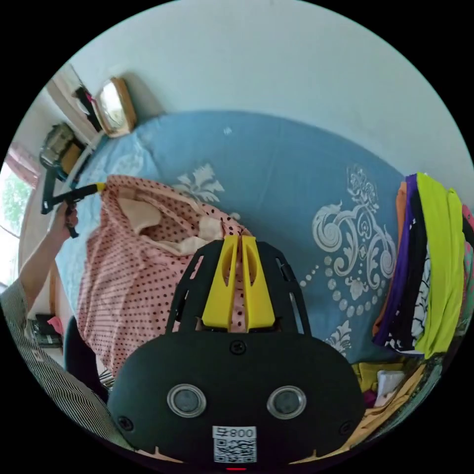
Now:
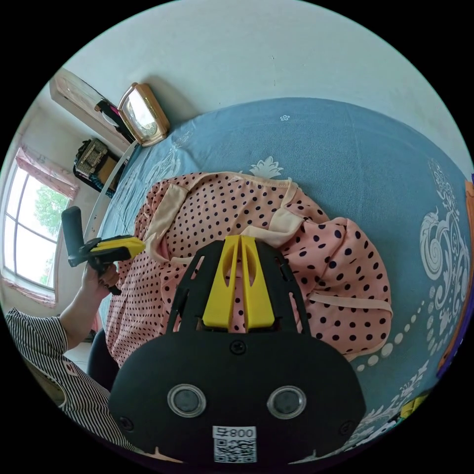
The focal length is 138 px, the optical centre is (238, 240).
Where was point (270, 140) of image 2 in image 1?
[211, 150]
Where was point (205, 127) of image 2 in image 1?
[167, 129]
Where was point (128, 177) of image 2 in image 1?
[93, 168]
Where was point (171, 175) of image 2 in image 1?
[134, 171]
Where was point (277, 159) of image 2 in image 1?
[212, 166]
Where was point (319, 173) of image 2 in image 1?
[238, 177]
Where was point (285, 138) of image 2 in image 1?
[223, 148]
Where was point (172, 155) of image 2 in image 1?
[135, 151]
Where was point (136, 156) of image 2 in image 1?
[101, 147]
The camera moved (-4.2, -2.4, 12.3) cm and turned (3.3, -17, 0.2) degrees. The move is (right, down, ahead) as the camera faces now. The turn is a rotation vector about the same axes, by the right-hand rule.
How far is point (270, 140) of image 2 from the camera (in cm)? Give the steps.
Same point in image 1: (211, 150)
Lens distortion: too large to triangulate
Depth by eye ≈ 26.3 cm
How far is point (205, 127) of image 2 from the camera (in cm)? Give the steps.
Same point in image 1: (167, 129)
Lens distortion: too large to triangulate
Depth by eye ≈ 42.1 cm
